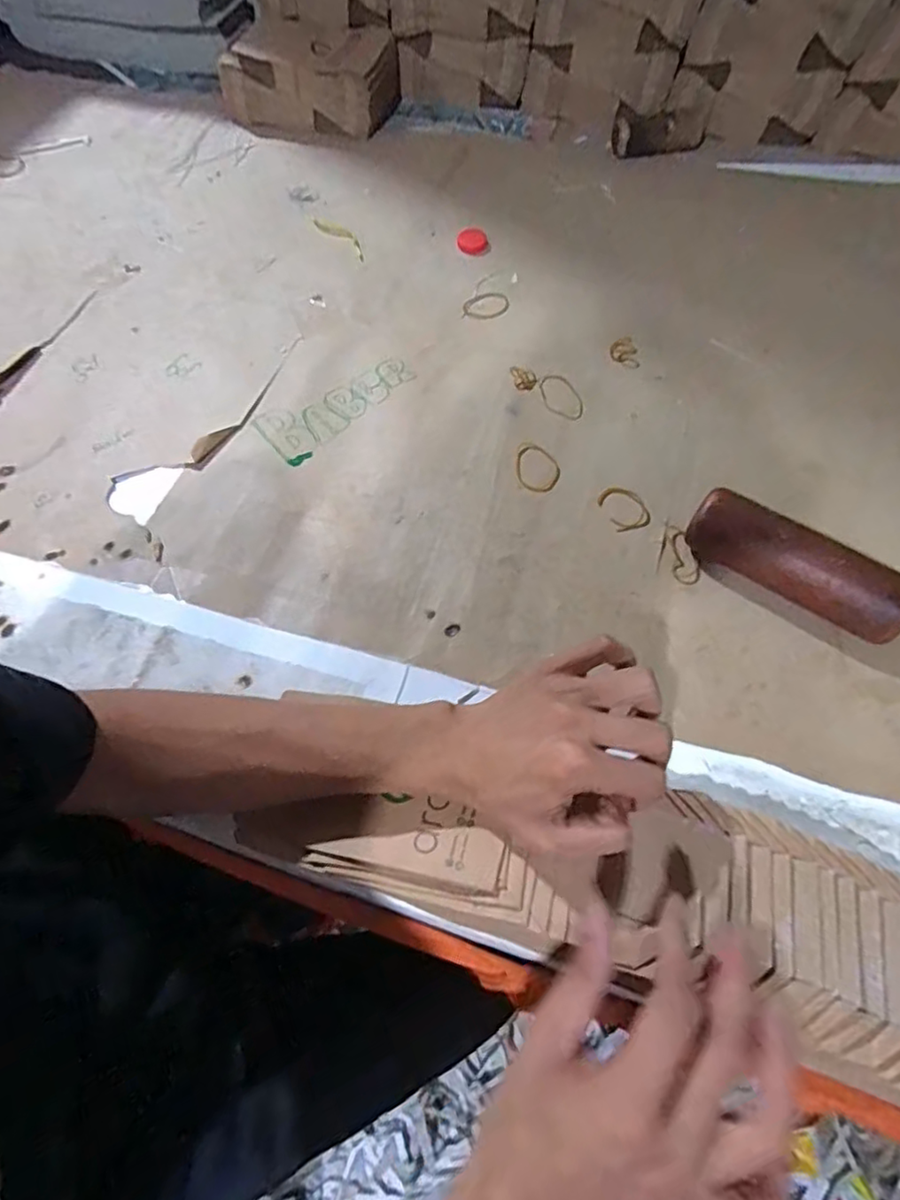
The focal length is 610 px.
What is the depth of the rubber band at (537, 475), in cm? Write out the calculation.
Edges: (536, 444), (536, 494)
Actual span: about 4.1 cm
Apparent span = 494 - 444 = 50 px
Depth = focal length * actual span / apparent span = 610 * 4.1 / 50 = 50.0 cm
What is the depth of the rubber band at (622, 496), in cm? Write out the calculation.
Edges: (608, 487), (640, 529)
Actual span: about 4.2 cm
Apparent span = sqrt((640 - 608)^2 + (529 - 487)^2) = 53 px
Depth = focal length * actual span / apparent span = 610 * 4.2 / 53 = 48.3 cm
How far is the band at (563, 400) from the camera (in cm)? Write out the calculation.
Edges: (549, 374), (573, 421)
Actual span: about 4.6 cm
Apparent span = sqrt((573 - 549)^2 + (421 - 374)^2) = 53 px
Depth = focal length * actual span / apparent span = 610 * 4.6 / 53 = 52.9 cm
